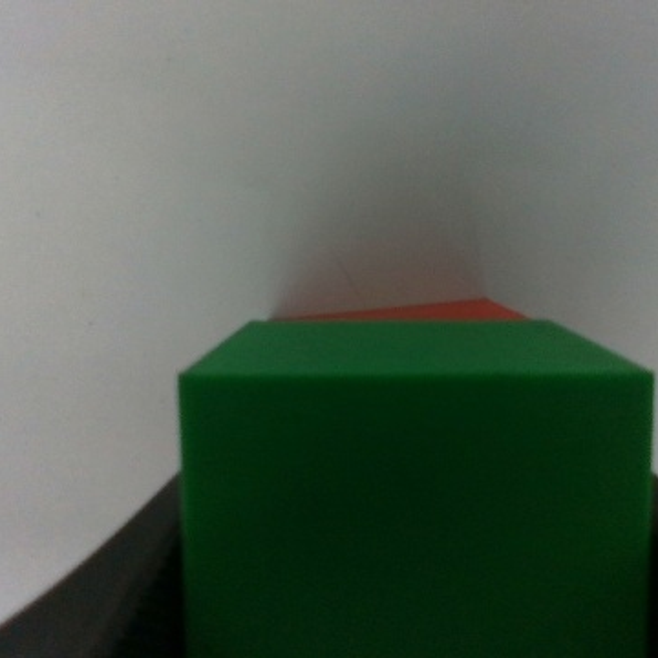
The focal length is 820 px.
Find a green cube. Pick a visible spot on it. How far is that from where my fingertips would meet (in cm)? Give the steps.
Where the fingertips would meet: pixel (415, 556), depth ≈ 11.9 cm
Green cube: pixel (413, 494), depth ≈ 9.4 cm
Ahead = object depth - fingertip depth = 9.4 - 11.9 = -2.5 cm
Right of the fingertips ≈ -0.2 cm
Down from the fingertips ≈ -1.4 cm
Total distance = √(ahead² + right² + down²) = √((-2.5)² + (-0.2)² + (-1.4)²) = 2.9 cm
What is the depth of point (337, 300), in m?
0.176
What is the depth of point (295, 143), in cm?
17.5
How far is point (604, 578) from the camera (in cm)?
9.8
